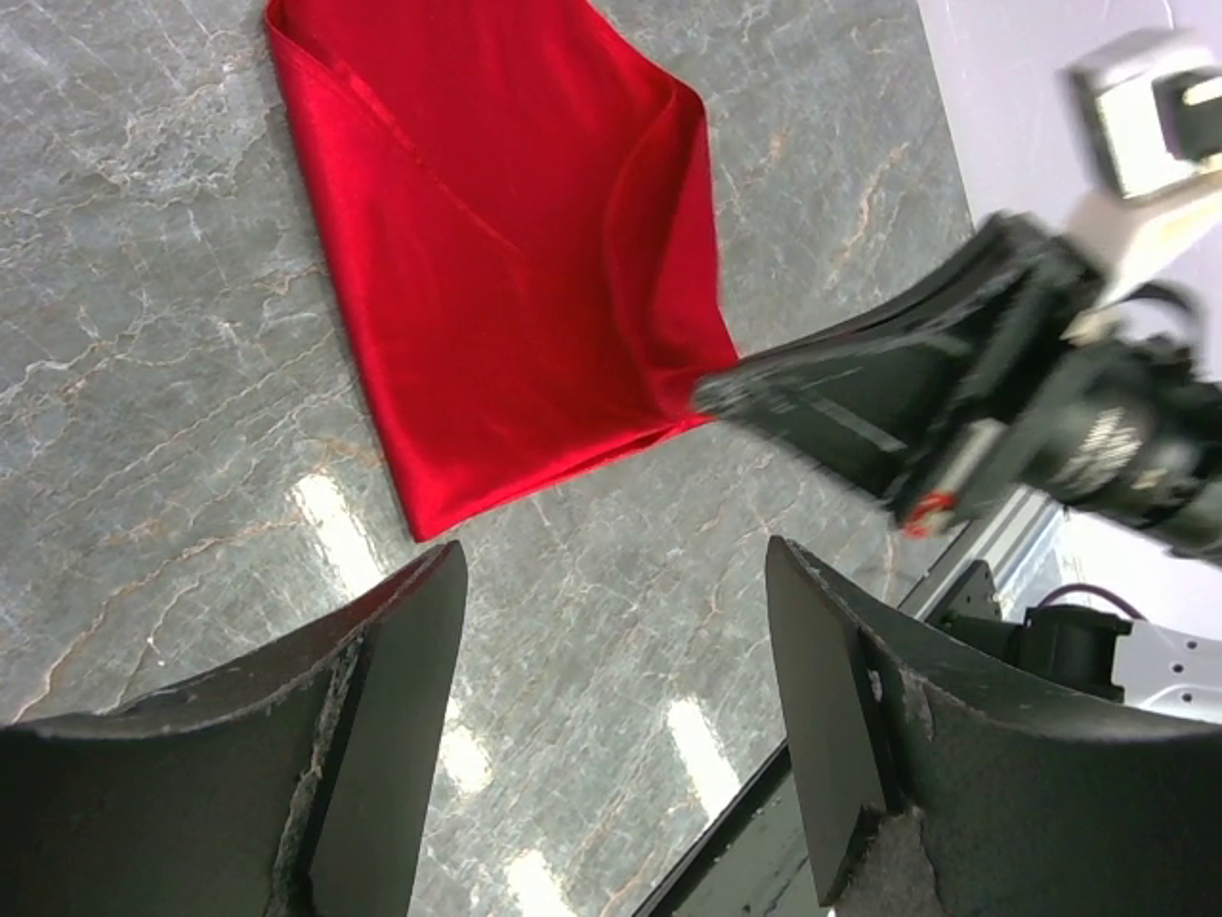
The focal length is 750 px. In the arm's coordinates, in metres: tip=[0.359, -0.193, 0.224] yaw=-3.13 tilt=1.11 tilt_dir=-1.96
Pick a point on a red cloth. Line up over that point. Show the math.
Red cloth: pixel (506, 167)
Going straight down, the gripper lands at: (310, 541)
Error right in the picture: about 0.088 m
Error up in the picture: about 0.190 m
Picture right, in the arm's axes = (cos(yaw), sin(yaw)) = (cos(-3.13), sin(-3.13)) = (-1.000, -0.012)
Picture up, in the arm's axes = (-sin(yaw), cos(yaw)) = (0.012, -1.000)
Move = error right * picture right + error up * picture up = 0.088 * (-1.000, -0.012) + 0.190 * (0.012, -1.000) = (-0.086, -0.191) m
Target = tip + move = (0.359, -0.193) + (-0.086, -0.191) = (0.273, -0.384) m
Length of the move = sqrt((-0.086)^2 + (-0.191)^2) = 0.209 m
Lined up before moving (within 0.02 m)? 0.209 >= 0.02, so no
